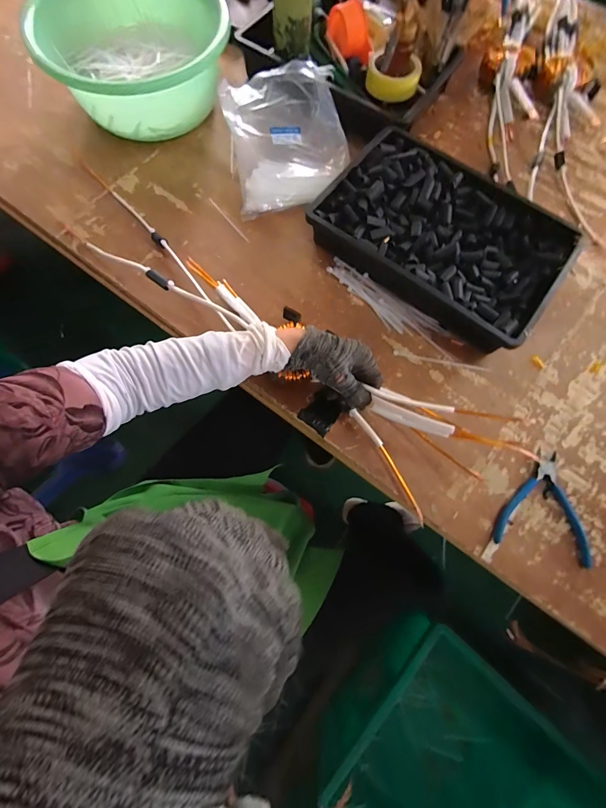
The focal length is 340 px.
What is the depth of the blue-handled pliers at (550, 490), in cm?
45.0
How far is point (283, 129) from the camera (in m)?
0.544
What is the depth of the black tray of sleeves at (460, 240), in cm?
54.0
